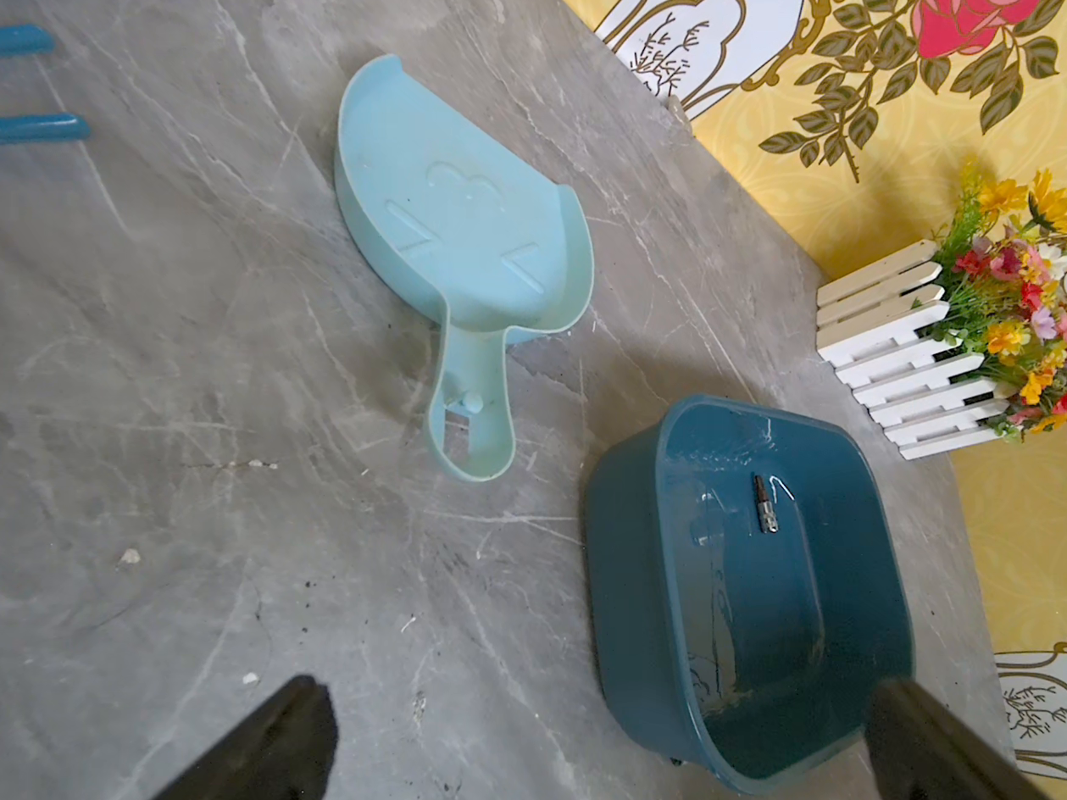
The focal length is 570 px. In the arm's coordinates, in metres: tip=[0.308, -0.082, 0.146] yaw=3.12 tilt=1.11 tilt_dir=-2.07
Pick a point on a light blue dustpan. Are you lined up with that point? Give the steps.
Light blue dustpan: pixel (466, 228)
Going straight down, the gripper lands at: (301, 693)
Gap right in the picture ~ 0.039 m
Gap up in the picture ~ 0.205 m
Picture right, in the arm's axes = (cos(yaw), sin(yaw)) = (cos(3.12), sin(3.12)) = (-1.000, 0.022)
Picture up, in the arm's axes = (-sin(yaw), cos(yaw)) = (-0.022, -1.000)
Move = gap right * picture right + gap up * picture up = 0.039 * (-1.000, 0.022) + 0.205 * (-0.022, -1.000) = (-0.044, -0.204) m
Target = tip + move = (0.308, -0.082) + (-0.044, -0.204) = (0.264, -0.286) m
Length of the move = sqrt((-0.044)**2 + (-0.204)**2) = 0.209 m
Lined up (within 0.02 m)? 0.209 >= 0.02, so no
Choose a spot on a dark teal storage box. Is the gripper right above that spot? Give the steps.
Dark teal storage box: pixel (749, 627)
Going straight down, the gripper lands at: (301, 693)
Gap right in the picture ~ 0.269 m
Gap up in the picture ~ 0.032 m
Picture right, in the arm's axes = (cos(yaw), sin(yaw)) = (cos(3.12), sin(3.12)) = (-1.000, 0.022)
Picture up, in the arm's axes = (-sin(yaw), cos(yaw)) = (-0.022, -1.000)
Move = gap right * picture right + gap up * picture up = 0.269 * (-1.000, 0.022) + 0.032 * (-0.022, -1.000) = (-0.270, -0.026) m
Target = tip + move = (0.308, -0.082) + (-0.270, -0.026) = (0.038, -0.108) m
Length of the move = sqrt((-0.270)**2 + (-0.026)**2) = 0.271 m
Lined up (within 0.02 m)? 0.271 >= 0.02, so no
